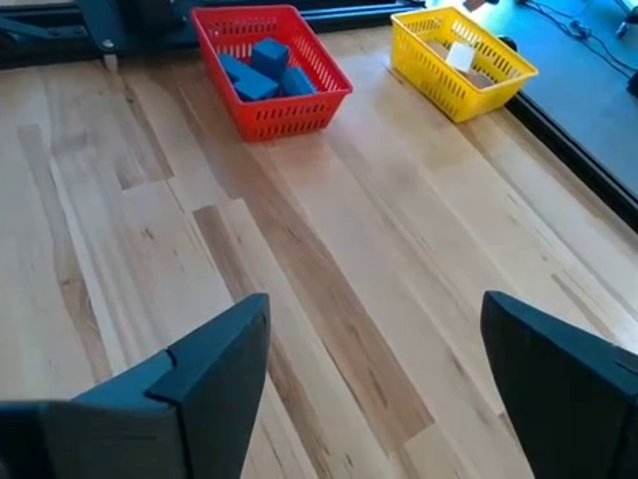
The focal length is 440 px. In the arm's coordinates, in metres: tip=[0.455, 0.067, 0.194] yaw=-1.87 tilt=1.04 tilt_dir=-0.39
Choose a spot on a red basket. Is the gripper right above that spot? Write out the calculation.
Red basket: pixel (270, 64)
Spot straight below the gripper: (300, 470)
Error right in the image ≈ -0.058 m
Error up in the image ≈ 0.371 m
Image right, in the arm's axes = (cos(yaw), sin(yaw)) = (cos(-1.87), sin(-1.87)) = (-0.295, -0.956)
Image up, in the arm's axes = (-sin(yaw), cos(yaw)) = (0.956, -0.295)
Move = error right * image right + error up * image up = -0.058 * (-0.295, -0.956) + 0.371 * (0.956, -0.295) = (0.372, -0.054) m
Goal = tip + move = (0.455, 0.067) + (0.372, -0.054) = (0.827, 0.013) m
Distance to move = sqrt(0.372^2 + (-0.054)^2) = 0.376 m
Lined up (within 0.02 m)? 0.376 >= 0.02, so no
